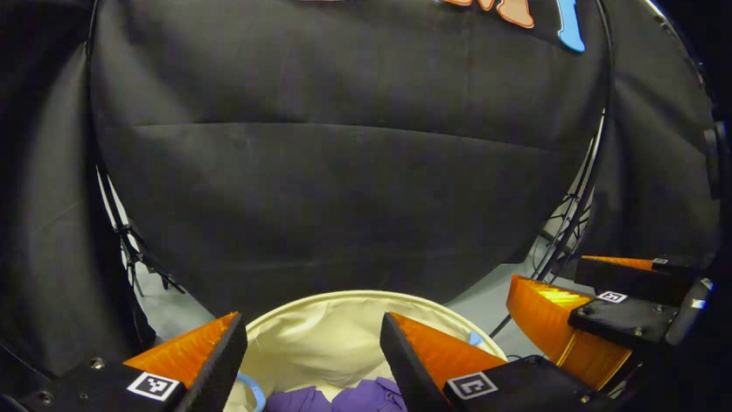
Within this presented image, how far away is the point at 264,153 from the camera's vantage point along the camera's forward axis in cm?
46.7

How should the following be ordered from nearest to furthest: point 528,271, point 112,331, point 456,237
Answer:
point 112,331 → point 456,237 → point 528,271

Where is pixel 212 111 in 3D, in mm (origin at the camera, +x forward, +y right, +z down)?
(394, -254, -183)

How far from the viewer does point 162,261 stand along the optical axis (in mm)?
522

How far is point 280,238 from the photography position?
0.575 metres

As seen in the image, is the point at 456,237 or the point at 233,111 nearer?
the point at 233,111

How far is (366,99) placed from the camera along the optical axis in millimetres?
483

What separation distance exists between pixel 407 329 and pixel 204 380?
9.5 cm

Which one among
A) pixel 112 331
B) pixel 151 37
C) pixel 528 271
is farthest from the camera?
pixel 528 271

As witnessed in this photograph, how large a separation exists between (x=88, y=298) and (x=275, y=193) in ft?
1.512

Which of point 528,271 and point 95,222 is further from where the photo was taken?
point 528,271

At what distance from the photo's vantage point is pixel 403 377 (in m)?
0.098

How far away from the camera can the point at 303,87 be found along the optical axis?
434 millimetres

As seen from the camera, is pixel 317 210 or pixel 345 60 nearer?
pixel 345 60

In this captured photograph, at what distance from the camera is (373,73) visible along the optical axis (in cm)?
46.1

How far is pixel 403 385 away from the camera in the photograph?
0.096 m

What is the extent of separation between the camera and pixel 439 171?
584 millimetres

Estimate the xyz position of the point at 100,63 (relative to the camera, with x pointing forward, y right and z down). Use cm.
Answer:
(26.5, -47.1, -30.3)

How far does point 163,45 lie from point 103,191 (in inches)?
14.42

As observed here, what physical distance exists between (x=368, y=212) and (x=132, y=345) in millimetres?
668

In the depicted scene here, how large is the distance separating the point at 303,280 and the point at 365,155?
0.378 meters

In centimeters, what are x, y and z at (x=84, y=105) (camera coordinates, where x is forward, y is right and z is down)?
(27.9, -50.5, -21.2)

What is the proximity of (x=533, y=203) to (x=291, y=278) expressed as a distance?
25.27 inches
